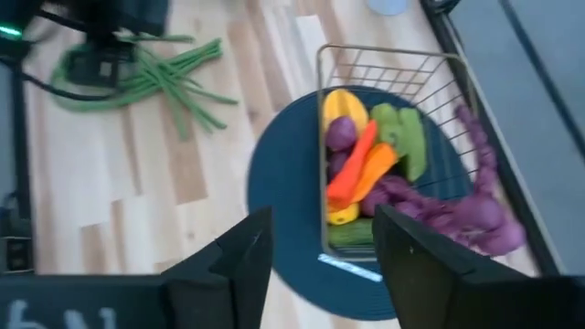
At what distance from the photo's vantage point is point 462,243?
0.335 metres

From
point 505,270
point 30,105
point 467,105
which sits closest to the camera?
point 505,270

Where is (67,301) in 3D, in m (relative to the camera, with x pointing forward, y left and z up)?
(0.034, 0.027, -0.016)

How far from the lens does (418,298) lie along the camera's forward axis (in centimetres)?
7.3

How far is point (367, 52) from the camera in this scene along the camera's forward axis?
559 mm

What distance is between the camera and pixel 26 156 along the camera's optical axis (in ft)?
1.388

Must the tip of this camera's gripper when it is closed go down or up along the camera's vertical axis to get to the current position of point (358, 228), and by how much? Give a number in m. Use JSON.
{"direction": "down", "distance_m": 0.070}

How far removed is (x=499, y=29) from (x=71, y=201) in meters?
2.270

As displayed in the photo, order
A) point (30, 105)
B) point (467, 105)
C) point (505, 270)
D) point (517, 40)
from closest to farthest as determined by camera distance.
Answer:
1. point (505, 270)
2. point (30, 105)
3. point (467, 105)
4. point (517, 40)

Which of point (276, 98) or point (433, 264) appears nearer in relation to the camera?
point (433, 264)

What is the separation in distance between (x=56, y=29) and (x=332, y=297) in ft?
2.026

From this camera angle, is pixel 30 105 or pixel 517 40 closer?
pixel 30 105

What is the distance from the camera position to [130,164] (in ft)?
1.450

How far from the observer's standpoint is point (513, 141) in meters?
1.563

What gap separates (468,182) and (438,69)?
0.225 metres

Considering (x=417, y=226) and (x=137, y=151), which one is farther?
(x=137, y=151)

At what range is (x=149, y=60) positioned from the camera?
1.587ft

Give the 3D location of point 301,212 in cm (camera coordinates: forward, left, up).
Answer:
(45.7, -0.8, -7.1)

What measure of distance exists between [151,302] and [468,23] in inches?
87.58

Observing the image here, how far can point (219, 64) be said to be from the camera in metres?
0.509

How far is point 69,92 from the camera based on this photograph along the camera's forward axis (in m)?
0.450

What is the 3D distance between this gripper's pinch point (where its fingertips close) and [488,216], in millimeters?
256

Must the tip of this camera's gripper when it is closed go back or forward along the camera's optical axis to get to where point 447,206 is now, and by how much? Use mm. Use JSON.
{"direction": "forward", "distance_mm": 268}

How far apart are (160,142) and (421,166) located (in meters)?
0.410

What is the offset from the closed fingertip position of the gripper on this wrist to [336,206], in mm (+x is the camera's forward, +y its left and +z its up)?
(268, -41, -33)

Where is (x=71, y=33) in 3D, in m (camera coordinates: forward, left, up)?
(0.487, 0.375, 0.222)

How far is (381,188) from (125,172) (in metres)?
0.375
